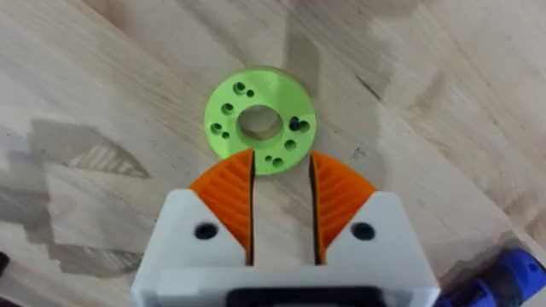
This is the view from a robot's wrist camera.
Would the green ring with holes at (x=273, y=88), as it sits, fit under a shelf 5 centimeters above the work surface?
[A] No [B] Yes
B
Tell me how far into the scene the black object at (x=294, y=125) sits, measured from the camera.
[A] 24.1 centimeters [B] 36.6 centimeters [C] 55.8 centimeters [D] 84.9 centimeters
A
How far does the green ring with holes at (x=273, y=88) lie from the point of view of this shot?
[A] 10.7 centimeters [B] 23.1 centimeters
B
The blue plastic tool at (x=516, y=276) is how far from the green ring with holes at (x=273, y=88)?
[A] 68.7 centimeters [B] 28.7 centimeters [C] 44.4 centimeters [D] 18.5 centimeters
B
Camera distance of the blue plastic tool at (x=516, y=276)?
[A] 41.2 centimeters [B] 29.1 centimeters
B
